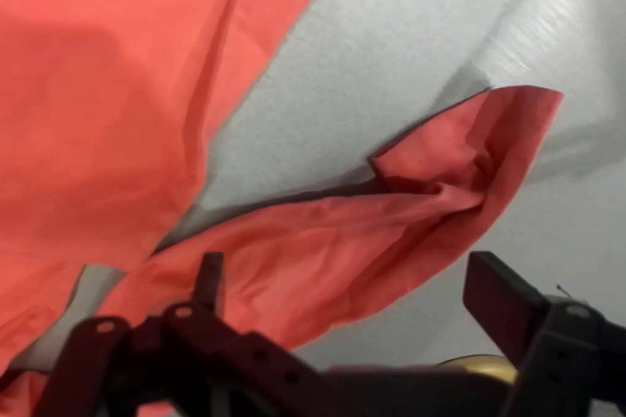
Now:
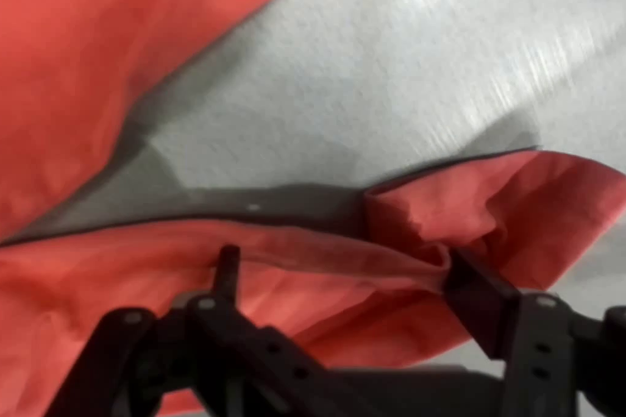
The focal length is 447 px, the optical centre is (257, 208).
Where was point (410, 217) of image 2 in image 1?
[409, 167]
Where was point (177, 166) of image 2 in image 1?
[243, 175]
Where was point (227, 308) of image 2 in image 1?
on the gripper
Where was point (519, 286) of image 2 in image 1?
[500, 188]
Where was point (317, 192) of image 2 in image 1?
[339, 167]
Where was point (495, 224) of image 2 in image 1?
[476, 151]
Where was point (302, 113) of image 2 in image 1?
[311, 118]
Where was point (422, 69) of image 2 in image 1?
[380, 66]
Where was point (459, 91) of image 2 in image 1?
[413, 71]
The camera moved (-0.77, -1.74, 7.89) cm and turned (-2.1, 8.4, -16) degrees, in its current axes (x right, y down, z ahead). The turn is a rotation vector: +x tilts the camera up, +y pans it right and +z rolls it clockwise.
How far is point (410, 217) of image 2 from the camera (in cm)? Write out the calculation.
Same point in image 1: (409, 167)
Lens distortion: small
With the camera's turn undone = (409, 167) rotated by (2.1, -8.4, 16) degrees = (347, 186)
Parallax in x = 347 - 410 = -63 px
Pixels from centre = 347 - 257 = 90 px
Depth = (focal length * move right - pixels from centre * move ahead) / parallax = (447 * (-0.77) - 90 * 7.89) / (-63) = (-344.19 - 710.1) / (-63) = -1054.29 / (-63) = 16.7 cm
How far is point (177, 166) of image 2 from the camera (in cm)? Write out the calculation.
Same point in image 1: (243, 175)
Lens distortion: small
With the camera's turn undone = (243, 175) rotated by (2.1, -8.4, 16) degrees = (190, 146)
Parallax in y = 146 - 166 = -20 px
Pixels from centre = 146 - 208 = -62 px
Depth = (focal length * move down - pixels from centre * move ahead) / parallax = (447 * (-1.74) - (-62) * 7.89) / (-20) = (-777.78 - (-489.18)) / (-20) = -288.6 / (-20) = 14.4 cm
